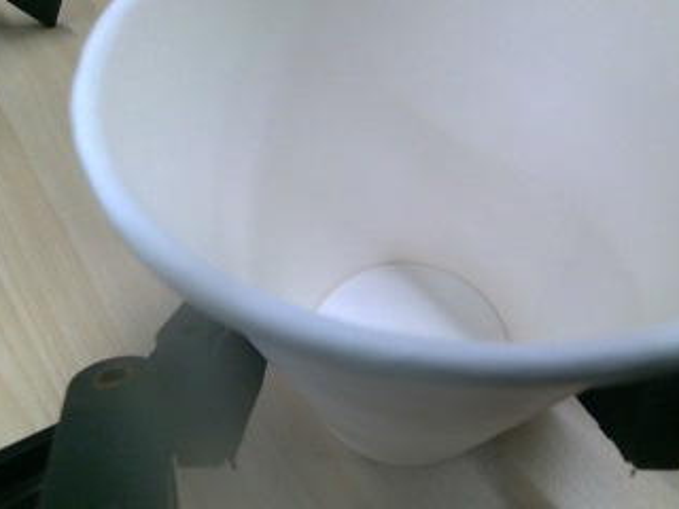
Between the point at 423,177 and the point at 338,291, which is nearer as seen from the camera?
the point at 423,177

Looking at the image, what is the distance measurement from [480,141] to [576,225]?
25 millimetres

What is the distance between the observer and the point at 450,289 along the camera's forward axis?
4.61 inches

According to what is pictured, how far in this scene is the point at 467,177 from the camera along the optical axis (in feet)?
0.314

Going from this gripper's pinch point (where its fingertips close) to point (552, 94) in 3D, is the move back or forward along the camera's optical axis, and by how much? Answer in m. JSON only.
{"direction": "back", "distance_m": 0.032}

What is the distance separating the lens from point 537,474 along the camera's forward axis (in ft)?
0.343

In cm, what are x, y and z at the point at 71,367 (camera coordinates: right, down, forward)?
(-7.4, 3.2, 13.3)

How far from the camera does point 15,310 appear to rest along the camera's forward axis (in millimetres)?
145

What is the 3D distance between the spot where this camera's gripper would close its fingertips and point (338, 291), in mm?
18

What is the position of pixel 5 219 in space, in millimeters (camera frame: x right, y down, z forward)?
(-117, -12, 169)

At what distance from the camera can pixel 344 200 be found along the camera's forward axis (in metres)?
0.101

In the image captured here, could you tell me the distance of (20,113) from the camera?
20.7 centimetres

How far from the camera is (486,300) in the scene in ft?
0.372

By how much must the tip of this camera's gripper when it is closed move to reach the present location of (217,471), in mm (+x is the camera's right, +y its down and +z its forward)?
(-45, 46, 1)

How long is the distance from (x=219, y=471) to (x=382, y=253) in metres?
0.067

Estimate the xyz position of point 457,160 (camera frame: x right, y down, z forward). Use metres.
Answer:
(0.025, -0.020, 0.094)

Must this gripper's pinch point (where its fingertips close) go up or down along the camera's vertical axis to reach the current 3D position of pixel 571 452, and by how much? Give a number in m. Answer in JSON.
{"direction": "down", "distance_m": 0.041}

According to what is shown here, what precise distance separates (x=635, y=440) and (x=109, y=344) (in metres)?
0.131

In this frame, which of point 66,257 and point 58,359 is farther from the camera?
point 66,257

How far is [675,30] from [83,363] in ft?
0.502

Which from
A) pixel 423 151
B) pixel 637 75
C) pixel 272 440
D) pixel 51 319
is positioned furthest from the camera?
pixel 51 319

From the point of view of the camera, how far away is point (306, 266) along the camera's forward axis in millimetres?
105

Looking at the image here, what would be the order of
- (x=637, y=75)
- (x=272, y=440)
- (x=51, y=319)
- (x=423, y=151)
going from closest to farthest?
(x=637, y=75), (x=423, y=151), (x=272, y=440), (x=51, y=319)

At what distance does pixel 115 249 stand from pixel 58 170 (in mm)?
52

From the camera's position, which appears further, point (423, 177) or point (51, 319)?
point (51, 319)

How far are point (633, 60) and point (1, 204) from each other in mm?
198

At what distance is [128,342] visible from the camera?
136mm
